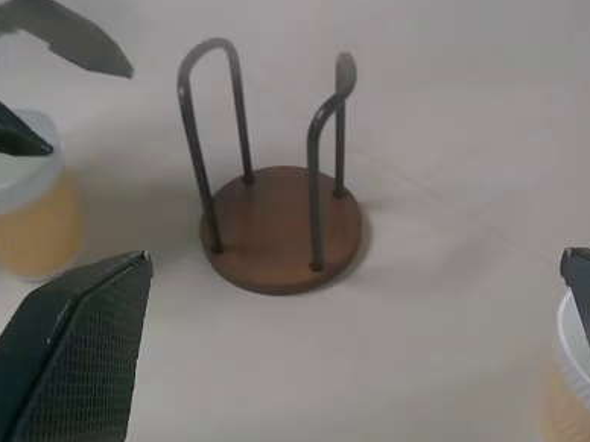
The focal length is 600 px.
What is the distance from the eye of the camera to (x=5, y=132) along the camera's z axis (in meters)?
0.284

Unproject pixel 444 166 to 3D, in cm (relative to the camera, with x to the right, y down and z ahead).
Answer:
(10.6, -3.9, 42.5)

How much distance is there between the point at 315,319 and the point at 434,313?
2.68 inches

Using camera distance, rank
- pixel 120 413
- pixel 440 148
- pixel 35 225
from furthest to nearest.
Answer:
pixel 440 148 → pixel 35 225 → pixel 120 413

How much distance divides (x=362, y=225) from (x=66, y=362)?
328 mm

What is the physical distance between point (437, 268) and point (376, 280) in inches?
1.53

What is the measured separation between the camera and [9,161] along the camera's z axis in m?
0.325

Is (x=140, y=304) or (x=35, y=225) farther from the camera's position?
(x=35, y=225)

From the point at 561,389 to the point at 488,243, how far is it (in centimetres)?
13.1

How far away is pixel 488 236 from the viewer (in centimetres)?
38.2

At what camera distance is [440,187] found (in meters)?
0.411

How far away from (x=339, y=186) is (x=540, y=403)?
17.9 centimetres

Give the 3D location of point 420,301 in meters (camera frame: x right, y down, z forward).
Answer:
(0.073, 0.047, 0.350)

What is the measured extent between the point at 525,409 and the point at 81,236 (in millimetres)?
274

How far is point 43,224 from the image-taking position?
1.107ft

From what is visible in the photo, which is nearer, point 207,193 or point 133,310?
point 133,310

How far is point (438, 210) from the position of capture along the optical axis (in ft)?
1.302

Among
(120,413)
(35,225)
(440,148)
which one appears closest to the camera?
(120,413)

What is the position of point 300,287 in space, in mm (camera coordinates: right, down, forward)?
(3, 39, 354)

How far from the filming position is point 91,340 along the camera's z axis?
76mm

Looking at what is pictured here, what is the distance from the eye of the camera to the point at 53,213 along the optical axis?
33.8 centimetres

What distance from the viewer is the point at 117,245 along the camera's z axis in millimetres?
384
